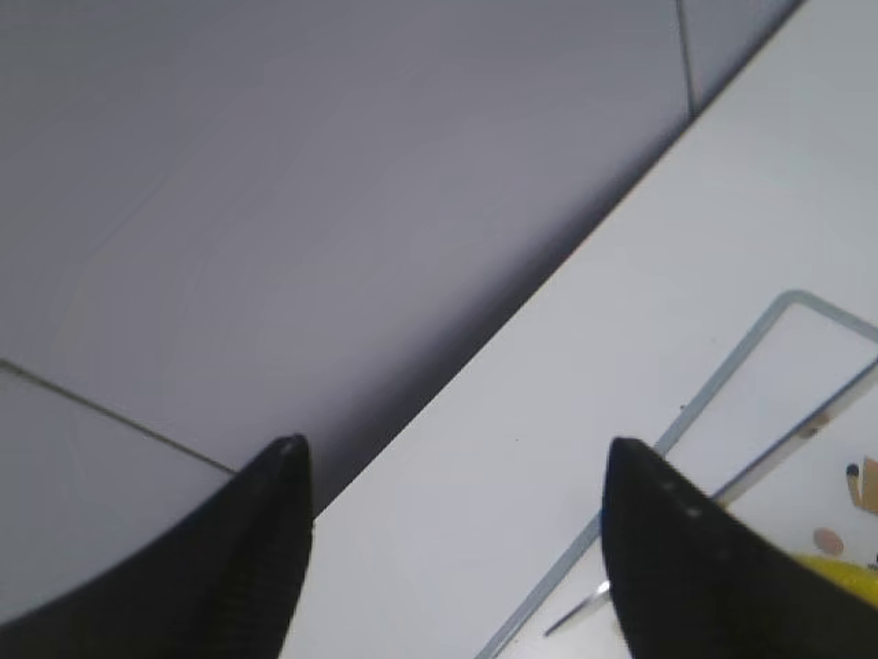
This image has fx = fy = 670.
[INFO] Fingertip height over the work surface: 10 in.
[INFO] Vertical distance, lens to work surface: 15 in.
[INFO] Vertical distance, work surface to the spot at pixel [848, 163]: 0 in.
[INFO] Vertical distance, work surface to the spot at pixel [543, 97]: 4 in.
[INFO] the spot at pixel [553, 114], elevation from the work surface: 3 in.
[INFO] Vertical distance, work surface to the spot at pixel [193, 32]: 10 in.
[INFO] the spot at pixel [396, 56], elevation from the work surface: 7 in.
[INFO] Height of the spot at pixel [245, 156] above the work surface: 8 in.
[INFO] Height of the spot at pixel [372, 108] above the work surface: 7 in.
